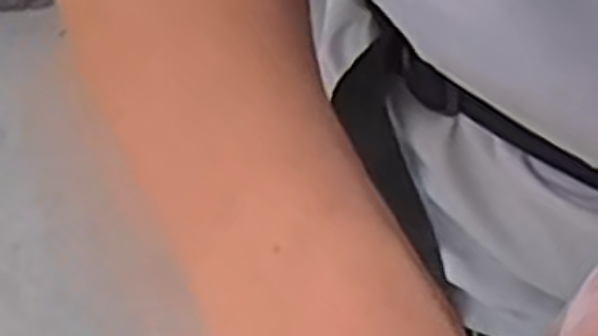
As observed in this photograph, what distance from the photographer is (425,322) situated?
237 mm

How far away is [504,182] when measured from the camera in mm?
432

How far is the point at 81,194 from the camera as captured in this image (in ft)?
5.335

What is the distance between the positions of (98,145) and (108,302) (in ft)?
1.067

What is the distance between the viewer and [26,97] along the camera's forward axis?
1.819m

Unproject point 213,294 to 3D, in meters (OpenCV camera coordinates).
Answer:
(-0.021, 0.032, 0.258)

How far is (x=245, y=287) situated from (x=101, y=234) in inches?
53.00

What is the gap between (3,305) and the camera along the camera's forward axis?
4.884 feet

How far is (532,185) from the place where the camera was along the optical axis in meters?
0.422

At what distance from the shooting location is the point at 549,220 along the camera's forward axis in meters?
0.426

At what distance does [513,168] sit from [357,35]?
0.098 meters

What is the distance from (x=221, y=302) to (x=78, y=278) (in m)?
1.306

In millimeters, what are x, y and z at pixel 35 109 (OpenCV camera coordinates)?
(-468, -104, 1798)

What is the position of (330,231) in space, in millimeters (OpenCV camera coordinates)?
(8, 16, 255)

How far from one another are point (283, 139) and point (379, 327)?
0.207ft

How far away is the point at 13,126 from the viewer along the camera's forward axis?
5.795 ft

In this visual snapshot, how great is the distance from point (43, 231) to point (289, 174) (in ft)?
4.496

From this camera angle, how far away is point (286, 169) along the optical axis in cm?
26.9
